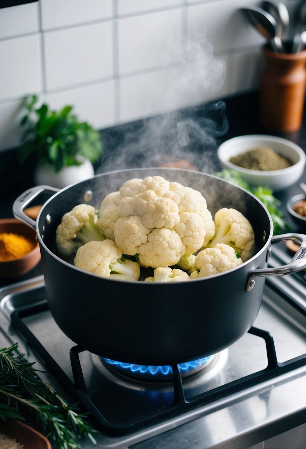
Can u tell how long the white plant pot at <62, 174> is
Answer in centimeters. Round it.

Somewhere around 9 cm.

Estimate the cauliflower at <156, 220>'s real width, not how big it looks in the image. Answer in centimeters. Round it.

About 12 cm.

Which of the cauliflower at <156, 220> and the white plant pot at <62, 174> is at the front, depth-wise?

The closer one is the cauliflower.

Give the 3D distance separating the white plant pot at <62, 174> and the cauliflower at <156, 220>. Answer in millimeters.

It's about 370 mm.

